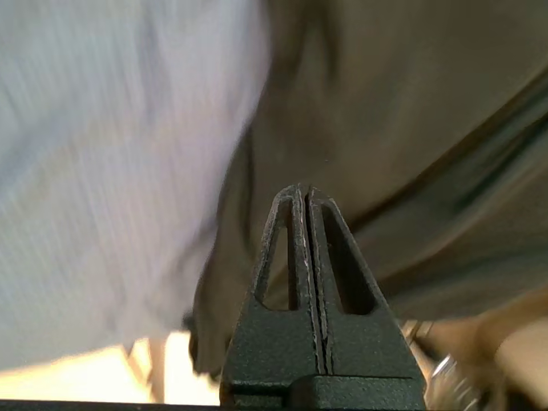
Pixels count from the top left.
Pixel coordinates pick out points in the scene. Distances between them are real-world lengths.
### Estimate the distance that separates the spot at pixel [353, 99] and the spot at pixel [21, 150].
Around 0.183 metres.

### what is distance of the spot at pixel [131, 369] to the camera
Around 0.733 metres.

### How far does the camera sit from the spot at pixel [353, 99]?
Around 0.213 metres.

